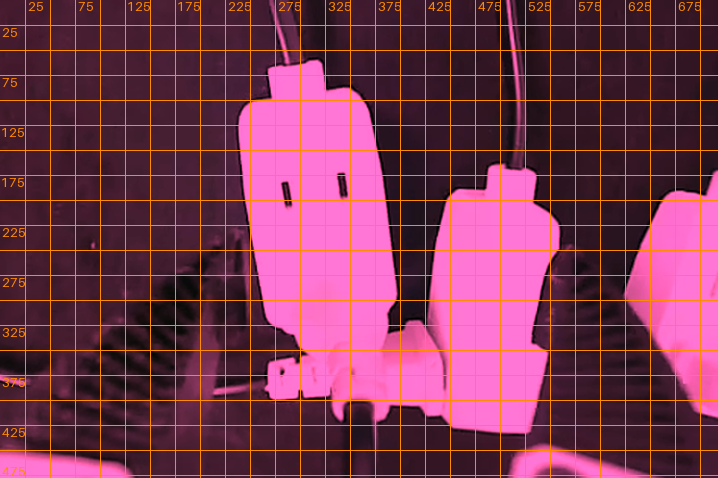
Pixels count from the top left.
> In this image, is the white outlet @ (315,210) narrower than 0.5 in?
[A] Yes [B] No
B
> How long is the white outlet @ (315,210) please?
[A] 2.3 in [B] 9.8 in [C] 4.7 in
A
